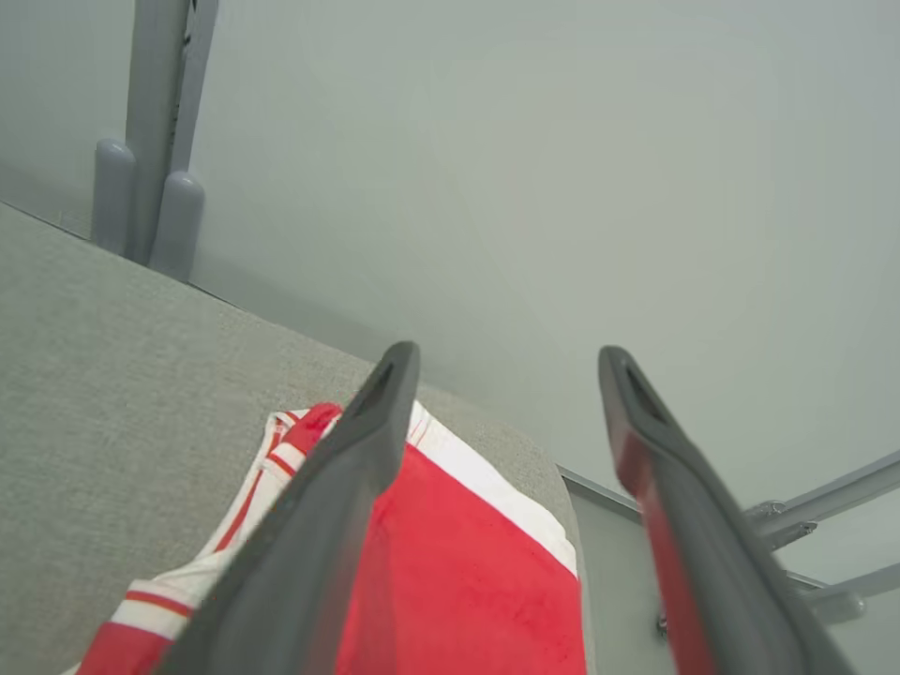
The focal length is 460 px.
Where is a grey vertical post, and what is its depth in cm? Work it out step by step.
Pixel: (147, 73)
Opposite edges: (126, 129), (172, 132)
Size in pixels = sqrt((172 - 126)^2 + (132 - 129)^2) = 46 px
Physical size ≈ 4.5 cm
Depth = focal length * physical size / size in pixels = 460 * 4.5 / 46 = 45.0 cm
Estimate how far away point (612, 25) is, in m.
0.384
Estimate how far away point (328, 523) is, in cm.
6.7
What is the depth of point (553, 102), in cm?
42.6
